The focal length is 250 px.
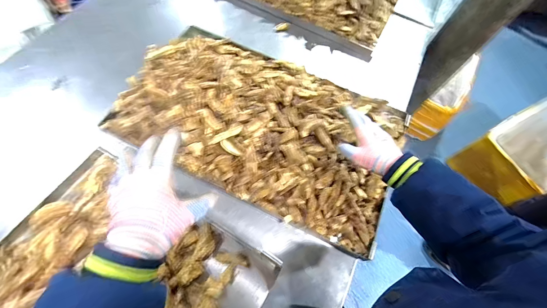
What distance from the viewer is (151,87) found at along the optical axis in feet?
1.993

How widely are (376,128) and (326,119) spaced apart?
0.170 metres

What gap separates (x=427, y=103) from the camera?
1251 millimetres

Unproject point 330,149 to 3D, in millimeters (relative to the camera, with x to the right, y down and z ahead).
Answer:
(135, -12, 593)

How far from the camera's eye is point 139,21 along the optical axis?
80.1cm

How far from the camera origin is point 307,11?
785mm

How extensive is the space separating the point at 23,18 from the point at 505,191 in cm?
236.1

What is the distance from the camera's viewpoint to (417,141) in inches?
56.66

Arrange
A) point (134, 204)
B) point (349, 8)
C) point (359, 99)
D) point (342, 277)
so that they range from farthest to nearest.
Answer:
1. point (349, 8)
2. point (359, 99)
3. point (342, 277)
4. point (134, 204)

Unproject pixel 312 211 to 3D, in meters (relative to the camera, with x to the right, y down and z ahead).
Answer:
(0.090, 0.132, 0.566)

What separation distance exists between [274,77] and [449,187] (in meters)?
0.460

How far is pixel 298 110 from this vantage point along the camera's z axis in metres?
0.625

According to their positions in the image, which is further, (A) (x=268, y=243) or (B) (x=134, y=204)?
(A) (x=268, y=243)

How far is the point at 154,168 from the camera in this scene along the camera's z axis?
0.292 m

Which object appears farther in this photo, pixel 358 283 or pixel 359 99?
pixel 358 283

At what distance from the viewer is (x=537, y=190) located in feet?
3.539

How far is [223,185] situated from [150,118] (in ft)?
0.790

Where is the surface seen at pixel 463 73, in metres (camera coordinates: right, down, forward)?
(0.961, -0.406, 1.260)

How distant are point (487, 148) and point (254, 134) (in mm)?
1214

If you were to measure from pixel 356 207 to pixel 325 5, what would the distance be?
631mm

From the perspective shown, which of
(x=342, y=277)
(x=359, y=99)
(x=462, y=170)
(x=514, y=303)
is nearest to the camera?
(x=514, y=303)

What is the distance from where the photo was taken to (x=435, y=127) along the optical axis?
134.2cm
